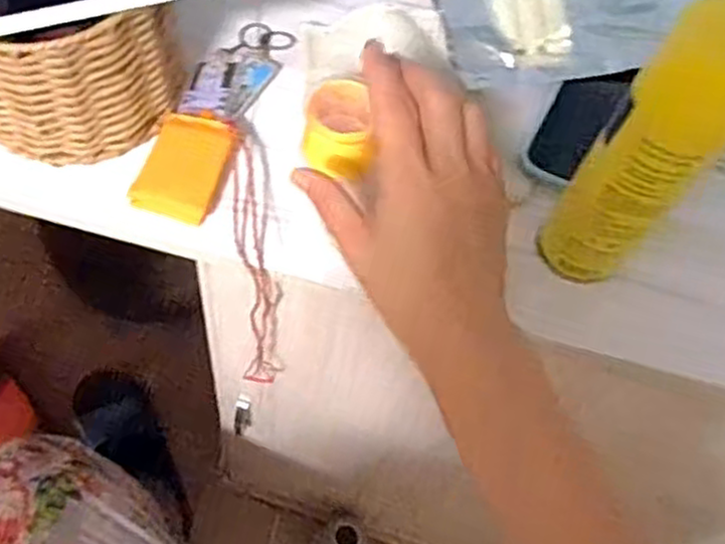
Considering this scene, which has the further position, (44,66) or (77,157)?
(77,157)

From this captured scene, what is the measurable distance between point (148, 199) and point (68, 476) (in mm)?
293

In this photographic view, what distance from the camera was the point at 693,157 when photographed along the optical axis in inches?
13.49

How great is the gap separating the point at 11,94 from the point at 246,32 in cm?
18.6

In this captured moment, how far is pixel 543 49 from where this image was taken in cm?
52.3

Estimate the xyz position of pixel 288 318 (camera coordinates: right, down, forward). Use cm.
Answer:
(-8.2, 4.6, 79.1)

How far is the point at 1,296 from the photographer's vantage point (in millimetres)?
1026

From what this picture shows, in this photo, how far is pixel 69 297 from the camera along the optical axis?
1102 mm

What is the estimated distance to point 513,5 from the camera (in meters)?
0.525

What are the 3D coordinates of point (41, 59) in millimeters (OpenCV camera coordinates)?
(-171, -113, 360)

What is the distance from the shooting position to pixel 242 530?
1.136 m

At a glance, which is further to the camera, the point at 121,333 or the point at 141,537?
the point at 121,333

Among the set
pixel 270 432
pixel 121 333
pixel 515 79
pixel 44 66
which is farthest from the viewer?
pixel 121 333

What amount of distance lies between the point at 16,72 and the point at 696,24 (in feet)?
1.059

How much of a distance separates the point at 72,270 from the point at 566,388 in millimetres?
842

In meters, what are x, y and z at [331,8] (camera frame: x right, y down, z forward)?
(-0.023, -0.195, 0.529)

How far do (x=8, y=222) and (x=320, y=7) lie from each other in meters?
0.692

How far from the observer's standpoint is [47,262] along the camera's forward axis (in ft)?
3.510

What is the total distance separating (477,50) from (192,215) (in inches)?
8.74

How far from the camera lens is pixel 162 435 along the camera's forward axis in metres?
1.164

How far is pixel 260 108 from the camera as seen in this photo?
0.481 meters

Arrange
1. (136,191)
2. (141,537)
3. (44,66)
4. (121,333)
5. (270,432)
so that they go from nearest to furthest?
(44,66), (136,191), (141,537), (270,432), (121,333)
